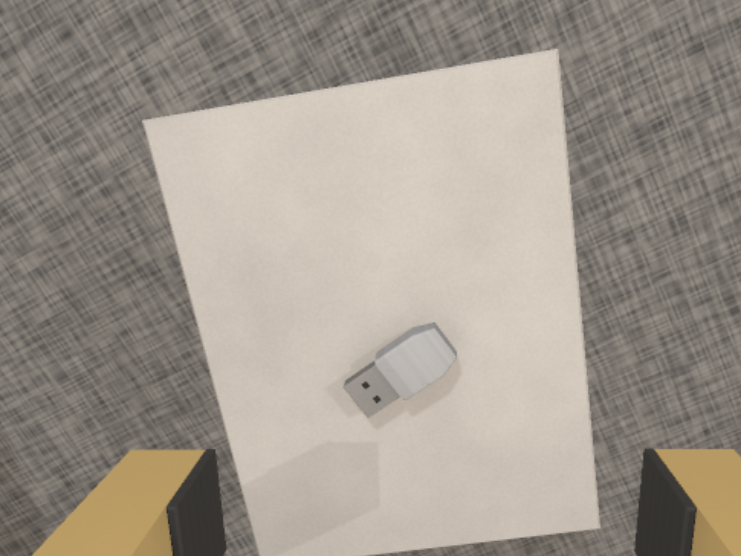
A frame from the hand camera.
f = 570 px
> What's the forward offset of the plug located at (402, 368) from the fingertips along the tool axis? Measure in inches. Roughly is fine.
2 in.
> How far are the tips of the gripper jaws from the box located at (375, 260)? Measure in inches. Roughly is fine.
3 in.
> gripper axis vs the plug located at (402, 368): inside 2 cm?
Yes.
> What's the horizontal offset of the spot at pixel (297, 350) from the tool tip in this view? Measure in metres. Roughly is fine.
0.04 m left.
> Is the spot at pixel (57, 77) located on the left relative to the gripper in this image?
Yes.
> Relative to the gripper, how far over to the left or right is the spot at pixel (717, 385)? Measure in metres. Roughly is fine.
0.13 m right.
